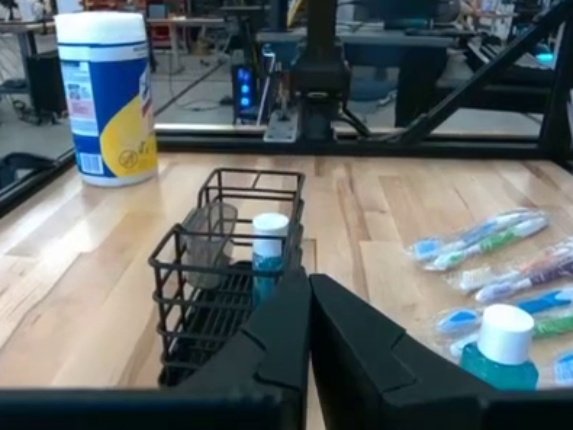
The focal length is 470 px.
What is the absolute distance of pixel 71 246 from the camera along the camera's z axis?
47.5cm

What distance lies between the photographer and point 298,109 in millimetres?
740

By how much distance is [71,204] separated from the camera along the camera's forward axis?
569mm

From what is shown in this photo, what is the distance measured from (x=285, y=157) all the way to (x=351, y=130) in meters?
0.14

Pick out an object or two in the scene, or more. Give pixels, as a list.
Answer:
- black wire holder (229, 270)

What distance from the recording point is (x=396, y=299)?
408 millimetres

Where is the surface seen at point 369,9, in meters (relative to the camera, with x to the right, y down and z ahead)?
(0.245, -0.613, 1.402)

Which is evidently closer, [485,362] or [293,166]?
[485,362]

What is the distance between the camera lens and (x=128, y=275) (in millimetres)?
431

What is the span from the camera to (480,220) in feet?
1.81

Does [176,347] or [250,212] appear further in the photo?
[250,212]

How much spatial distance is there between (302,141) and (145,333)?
17.98 inches

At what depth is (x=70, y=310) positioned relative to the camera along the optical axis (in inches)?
15.03

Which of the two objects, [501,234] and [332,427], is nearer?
[332,427]

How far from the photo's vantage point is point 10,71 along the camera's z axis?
386.4cm

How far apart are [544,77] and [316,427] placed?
2.222ft

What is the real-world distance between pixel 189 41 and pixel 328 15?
13.285ft

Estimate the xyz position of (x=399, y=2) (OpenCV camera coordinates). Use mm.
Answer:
(332, -627, 1388)
